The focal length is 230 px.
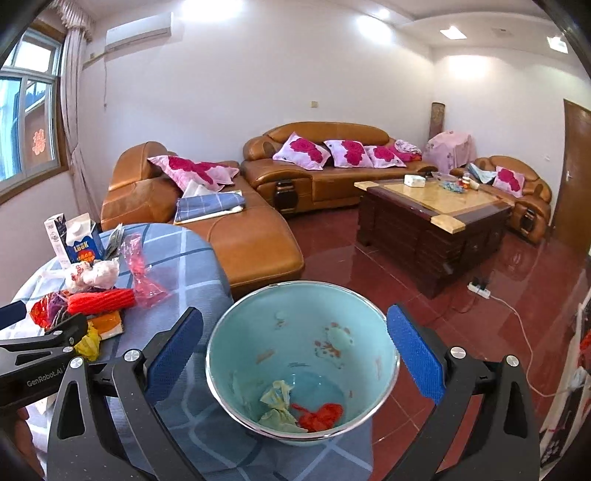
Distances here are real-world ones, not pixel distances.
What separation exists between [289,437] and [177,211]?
3.931ft

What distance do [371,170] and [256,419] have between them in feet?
7.656

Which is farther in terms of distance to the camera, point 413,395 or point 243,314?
point 413,395

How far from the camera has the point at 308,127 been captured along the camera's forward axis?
7.840 ft

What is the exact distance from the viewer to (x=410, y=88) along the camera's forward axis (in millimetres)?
2917

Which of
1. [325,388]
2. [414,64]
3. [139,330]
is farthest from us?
[414,64]

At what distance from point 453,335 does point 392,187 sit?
3.244ft

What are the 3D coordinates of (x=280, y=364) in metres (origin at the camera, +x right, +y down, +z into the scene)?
(-0.021, 0.224, 0.379)

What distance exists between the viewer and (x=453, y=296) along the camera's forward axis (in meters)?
1.047

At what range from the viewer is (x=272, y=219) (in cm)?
107.1

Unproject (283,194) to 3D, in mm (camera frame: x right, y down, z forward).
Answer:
(-77, -396, 1863)

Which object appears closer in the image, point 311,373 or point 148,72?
point 311,373

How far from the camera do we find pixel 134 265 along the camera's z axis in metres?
0.286

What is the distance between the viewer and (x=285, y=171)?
182.2cm

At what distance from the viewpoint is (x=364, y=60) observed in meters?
2.456

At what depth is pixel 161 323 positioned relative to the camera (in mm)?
237

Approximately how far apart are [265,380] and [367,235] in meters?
1.316
